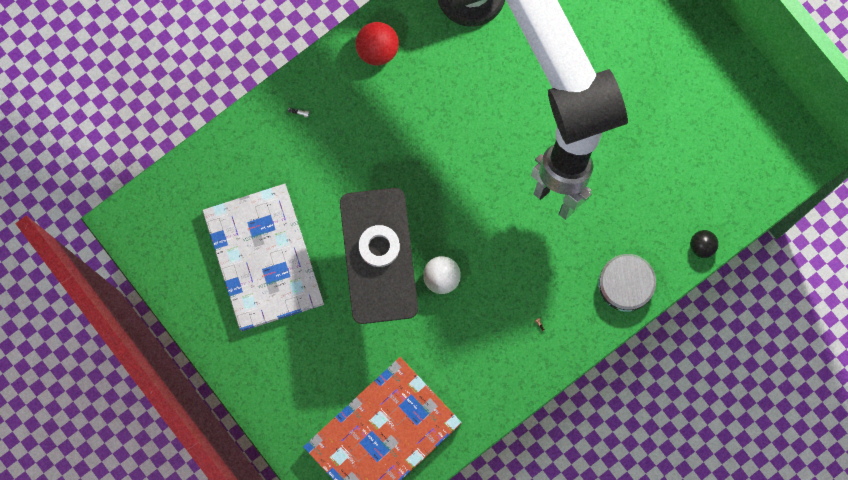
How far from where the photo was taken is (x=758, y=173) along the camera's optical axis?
319.3 cm

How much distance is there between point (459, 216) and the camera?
3.185 metres

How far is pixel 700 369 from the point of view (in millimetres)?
3896

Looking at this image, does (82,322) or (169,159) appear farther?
(82,322)

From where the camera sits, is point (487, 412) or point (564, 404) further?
point (564, 404)

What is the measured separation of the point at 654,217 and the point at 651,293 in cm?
12.6

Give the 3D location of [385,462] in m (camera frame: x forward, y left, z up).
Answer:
(3.101, 0.057, -0.332)

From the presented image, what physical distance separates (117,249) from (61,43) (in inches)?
36.62

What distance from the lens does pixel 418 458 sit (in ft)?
10.175

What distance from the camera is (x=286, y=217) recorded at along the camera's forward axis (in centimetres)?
316.3

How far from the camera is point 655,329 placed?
3.907 metres

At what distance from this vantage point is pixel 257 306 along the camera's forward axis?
10.314 ft

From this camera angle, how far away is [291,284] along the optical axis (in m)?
3.148

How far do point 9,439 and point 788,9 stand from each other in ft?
5.687

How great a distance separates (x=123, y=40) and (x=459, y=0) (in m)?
1.089

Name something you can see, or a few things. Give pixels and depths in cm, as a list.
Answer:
- book (263, 257): 315.5 cm
- can (627, 282): 313.4 cm

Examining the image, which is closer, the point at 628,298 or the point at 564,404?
the point at 628,298

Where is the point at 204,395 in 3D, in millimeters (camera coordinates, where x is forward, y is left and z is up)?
(3892, 411, -291)
